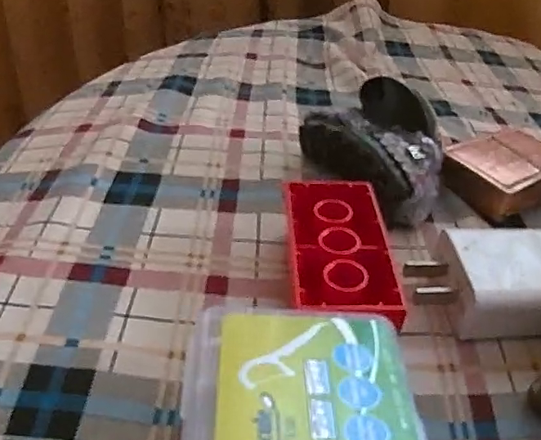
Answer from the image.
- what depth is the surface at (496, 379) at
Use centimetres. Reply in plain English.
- Measured from the camera, the surface at (496, 379) is 13.8cm away.
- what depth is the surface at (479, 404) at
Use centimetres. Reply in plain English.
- Measured from the camera, the surface at (479, 404) is 13.1cm away.
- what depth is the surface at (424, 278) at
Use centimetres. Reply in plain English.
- Measured from the camera, the surface at (424, 278) is 17.1cm away.
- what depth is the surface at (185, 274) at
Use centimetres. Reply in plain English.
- Measured from the camera, the surface at (185, 274) is 16.7cm away.
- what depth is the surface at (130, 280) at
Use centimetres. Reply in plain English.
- Measured from the camera, the surface at (130, 280) is 16.1cm away.
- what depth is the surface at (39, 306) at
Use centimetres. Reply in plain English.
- Measured from the camera, the surface at (39, 306) is 14.6cm away.
